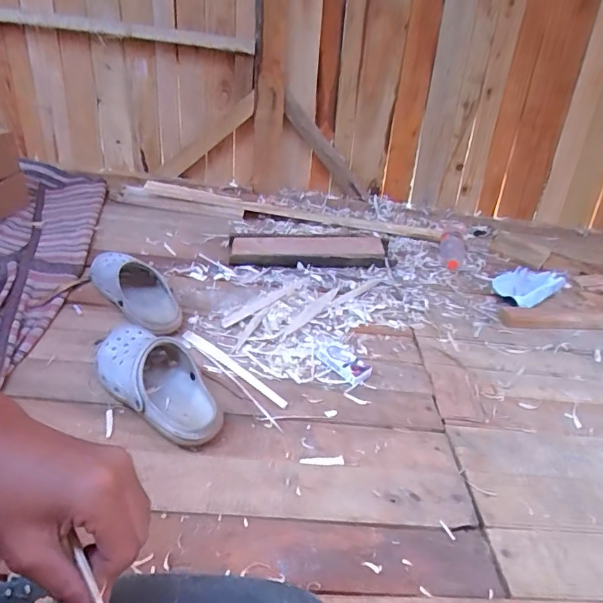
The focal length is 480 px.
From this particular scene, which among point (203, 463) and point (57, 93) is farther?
point (57, 93)

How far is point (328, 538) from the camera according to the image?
608 millimetres

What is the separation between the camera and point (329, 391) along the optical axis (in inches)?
32.81

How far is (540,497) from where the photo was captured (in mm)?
698

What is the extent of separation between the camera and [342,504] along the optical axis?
645 millimetres

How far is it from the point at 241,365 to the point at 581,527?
0.57 metres

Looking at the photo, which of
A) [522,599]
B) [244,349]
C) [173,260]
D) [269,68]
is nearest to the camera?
[522,599]

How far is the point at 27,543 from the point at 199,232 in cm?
108.4

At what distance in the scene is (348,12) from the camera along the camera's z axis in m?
1.46

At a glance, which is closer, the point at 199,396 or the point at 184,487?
the point at 184,487

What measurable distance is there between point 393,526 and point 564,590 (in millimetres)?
213

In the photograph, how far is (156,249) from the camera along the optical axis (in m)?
1.18

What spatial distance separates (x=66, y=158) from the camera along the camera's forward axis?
143.8 cm

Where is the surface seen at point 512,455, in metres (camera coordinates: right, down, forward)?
(0.337, 0.246, 0.764)

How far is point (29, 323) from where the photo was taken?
865mm

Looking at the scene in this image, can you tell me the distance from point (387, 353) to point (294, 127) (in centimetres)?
79.8

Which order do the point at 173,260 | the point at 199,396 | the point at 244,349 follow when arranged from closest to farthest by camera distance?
the point at 199,396
the point at 244,349
the point at 173,260

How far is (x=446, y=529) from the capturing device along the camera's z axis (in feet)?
2.09

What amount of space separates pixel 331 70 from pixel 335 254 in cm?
66.6

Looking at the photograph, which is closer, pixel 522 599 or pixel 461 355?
pixel 522 599

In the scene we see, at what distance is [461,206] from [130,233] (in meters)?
1.11

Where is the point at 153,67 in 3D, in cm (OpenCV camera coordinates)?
(-41.1, -65.1, 133.2)

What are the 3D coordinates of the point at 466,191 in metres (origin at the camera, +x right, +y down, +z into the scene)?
(0.557, -0.372, 1.616)
